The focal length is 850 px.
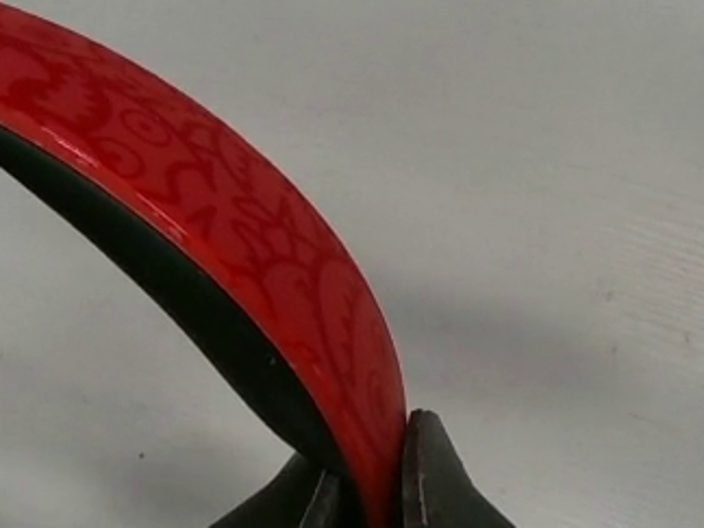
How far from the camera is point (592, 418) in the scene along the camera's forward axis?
359mm

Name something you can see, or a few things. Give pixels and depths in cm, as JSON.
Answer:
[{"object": "headband", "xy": [135, 148], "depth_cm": 10.4}]

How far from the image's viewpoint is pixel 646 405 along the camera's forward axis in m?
0.350

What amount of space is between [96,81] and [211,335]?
0.034 m

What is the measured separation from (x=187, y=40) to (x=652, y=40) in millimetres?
238

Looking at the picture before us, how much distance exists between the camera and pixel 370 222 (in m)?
0.412

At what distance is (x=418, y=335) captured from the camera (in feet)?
1.298

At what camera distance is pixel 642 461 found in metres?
0.348

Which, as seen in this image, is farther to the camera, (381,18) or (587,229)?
(381,18)

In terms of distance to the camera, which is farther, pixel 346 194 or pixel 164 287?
pixel 346 194

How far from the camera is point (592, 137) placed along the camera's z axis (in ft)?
1.221

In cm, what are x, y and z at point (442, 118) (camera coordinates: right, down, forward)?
(4.3, -6.7, 40.2)

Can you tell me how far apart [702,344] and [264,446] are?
0.214 m

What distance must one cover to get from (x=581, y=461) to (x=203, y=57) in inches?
11.04

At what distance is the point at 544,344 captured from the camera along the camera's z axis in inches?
14.60

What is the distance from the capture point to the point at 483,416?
1.242 ft

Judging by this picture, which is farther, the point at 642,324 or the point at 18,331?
the point at 18,331

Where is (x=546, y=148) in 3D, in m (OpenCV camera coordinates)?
(0.087, -0.051, 0.380)
